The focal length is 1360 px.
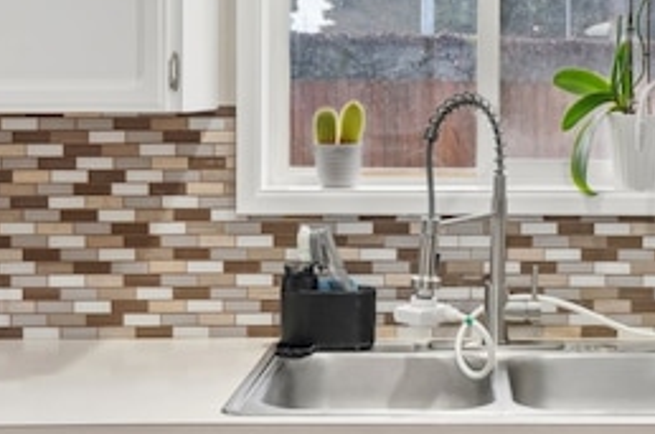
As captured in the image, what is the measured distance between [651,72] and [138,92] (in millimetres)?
1038

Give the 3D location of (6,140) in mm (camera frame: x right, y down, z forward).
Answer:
(-612, -149, 2703)

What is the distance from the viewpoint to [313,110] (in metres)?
2.77

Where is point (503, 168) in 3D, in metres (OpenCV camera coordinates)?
(0.33, -0.09, 2.54)

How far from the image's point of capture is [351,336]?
2461mm

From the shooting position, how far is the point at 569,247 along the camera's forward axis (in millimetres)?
2629

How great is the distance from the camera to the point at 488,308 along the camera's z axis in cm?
250

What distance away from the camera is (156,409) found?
2.12 metres

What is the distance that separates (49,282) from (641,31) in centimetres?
127

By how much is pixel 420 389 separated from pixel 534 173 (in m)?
0.52

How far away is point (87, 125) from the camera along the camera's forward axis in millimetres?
2681

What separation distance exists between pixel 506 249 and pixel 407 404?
0.36m

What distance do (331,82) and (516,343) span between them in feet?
2.16

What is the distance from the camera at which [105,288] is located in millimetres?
2707

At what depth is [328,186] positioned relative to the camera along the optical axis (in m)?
2.66

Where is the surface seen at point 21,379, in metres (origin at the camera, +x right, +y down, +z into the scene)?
(-0.51, 0.27, 2.37)

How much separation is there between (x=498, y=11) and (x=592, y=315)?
64cm

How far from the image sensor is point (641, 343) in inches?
99.0
